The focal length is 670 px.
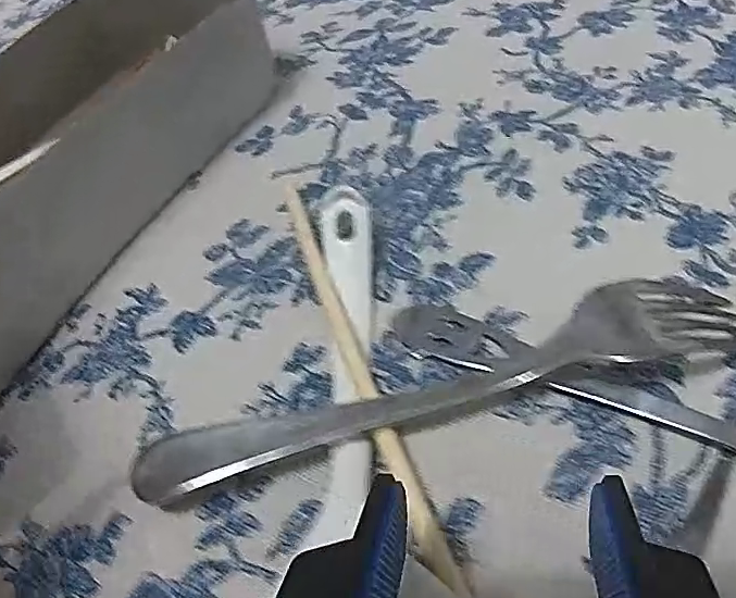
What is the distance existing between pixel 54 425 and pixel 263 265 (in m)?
0.087

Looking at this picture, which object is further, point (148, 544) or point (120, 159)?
point (120, 159)

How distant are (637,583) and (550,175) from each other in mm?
171

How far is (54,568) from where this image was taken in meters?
0.163

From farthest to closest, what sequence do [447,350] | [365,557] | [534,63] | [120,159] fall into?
[534,63] → [120,159] → [447,350] → [365,557]

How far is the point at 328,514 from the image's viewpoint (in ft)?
0.521

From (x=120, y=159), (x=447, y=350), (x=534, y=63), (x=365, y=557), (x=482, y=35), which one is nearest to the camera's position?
(x=365, y=557)

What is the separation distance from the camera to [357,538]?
0.100 metres

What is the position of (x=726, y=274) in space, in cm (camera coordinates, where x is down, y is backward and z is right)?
(-0.9, -18.6, 11.0)

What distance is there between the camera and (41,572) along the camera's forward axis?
0.536 feet

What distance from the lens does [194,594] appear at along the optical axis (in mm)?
153

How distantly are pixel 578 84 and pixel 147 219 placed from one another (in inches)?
7.18

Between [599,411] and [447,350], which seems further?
[447,350]

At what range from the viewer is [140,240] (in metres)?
0.244

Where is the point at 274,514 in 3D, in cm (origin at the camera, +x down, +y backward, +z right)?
(5.4, -16.4, -2.5)

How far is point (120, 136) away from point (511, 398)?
0.160 metres

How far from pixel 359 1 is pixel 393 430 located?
0.266m

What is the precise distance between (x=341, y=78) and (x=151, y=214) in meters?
0.106

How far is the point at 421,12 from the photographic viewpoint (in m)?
0.327

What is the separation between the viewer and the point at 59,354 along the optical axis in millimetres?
214

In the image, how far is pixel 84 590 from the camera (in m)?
0.158

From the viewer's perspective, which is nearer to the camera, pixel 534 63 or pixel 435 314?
pixel 435 314

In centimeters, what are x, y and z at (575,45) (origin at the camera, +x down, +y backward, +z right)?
(-11.9, -28.5, 9.2)
